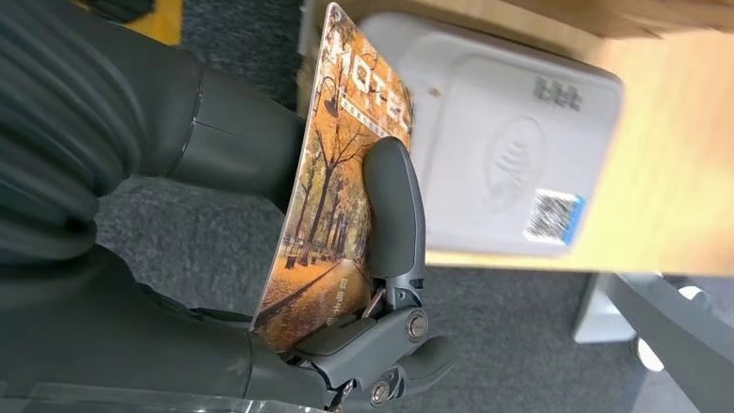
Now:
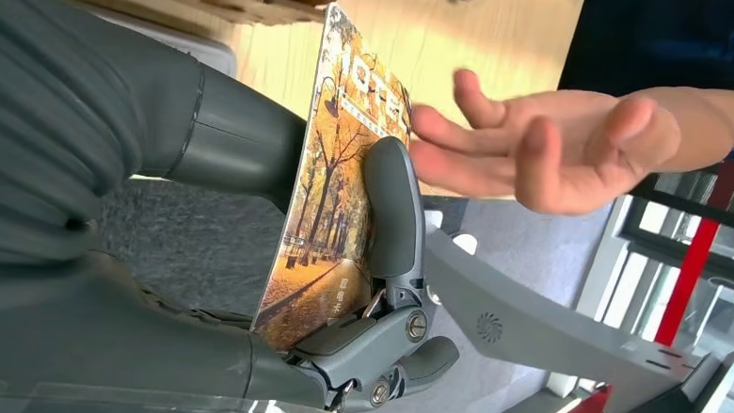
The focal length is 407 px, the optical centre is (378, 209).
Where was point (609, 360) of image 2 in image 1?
out of view
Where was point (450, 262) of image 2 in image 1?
[687, 325]
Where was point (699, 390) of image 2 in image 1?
out of view
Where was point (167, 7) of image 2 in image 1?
[530, 24]
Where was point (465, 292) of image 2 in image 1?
[715, 370]
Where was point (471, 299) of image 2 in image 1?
[728, 383]
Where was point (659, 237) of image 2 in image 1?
out of view
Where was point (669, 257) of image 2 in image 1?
out of view
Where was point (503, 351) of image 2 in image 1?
out of view
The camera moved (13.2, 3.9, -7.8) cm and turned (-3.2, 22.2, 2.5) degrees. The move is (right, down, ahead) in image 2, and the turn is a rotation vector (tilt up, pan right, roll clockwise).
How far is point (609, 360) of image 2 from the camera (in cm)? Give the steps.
Same point in image 1: out of view, so can't triangulate
Depth by eye ≈ 105.2 cm
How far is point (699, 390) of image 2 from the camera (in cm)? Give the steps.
Same point in image 1: out of view, so can't triangulate
Depth by eye ≈ 88.4 cm
